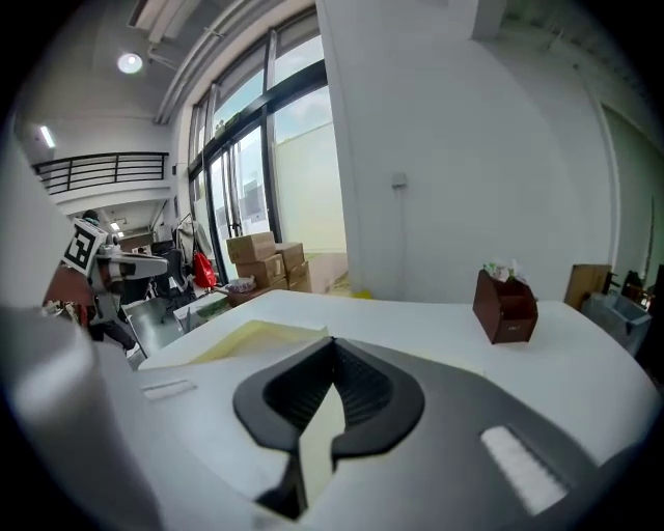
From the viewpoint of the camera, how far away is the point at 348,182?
0.946 meters

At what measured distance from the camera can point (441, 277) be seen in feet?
2.851

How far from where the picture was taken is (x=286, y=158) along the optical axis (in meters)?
1.450

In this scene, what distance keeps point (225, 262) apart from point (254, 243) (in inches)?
84.75

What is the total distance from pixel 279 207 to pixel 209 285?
1812 mm

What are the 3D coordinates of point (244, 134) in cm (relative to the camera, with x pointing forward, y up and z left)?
(158.2, 172.4, 122.5)

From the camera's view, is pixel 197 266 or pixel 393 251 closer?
pixel 393 251

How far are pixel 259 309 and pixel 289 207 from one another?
1.321 metres

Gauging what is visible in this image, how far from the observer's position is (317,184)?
1374 millimetres

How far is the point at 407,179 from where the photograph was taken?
0.812 m

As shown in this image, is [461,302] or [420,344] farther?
[461,302]

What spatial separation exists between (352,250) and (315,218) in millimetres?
625

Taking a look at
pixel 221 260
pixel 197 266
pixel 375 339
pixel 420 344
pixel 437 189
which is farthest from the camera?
pixel 221 260

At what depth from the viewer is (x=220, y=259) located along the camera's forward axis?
2.480 metres

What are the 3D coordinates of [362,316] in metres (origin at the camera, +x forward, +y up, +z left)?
(0.424, -0.154, -0.077)

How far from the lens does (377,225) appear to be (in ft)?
3.149

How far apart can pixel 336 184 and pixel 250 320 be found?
4.235 feet

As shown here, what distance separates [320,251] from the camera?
5.133ft

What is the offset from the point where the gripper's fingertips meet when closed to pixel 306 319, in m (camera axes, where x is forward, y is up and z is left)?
(0.331, -0.115, 0.077)

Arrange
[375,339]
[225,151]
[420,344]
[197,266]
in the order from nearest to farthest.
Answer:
1. [420,344]
2. [375,339]
3. [225,151]
4. [197,266]

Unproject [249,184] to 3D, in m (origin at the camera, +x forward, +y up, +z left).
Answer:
(1.747, 1.006, 1.103)

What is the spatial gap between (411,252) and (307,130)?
4.926ft

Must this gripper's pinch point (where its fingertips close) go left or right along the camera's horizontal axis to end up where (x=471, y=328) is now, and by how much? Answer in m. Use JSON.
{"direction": "right", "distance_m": 0.332}

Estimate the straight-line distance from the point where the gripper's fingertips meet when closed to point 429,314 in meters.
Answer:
0.393

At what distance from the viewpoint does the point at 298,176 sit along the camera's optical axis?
4.742 ft

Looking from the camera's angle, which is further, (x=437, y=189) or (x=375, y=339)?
(x=437, y=189)

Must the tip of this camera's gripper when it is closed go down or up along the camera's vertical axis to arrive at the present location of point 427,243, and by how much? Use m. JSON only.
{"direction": "up", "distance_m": 0.168}
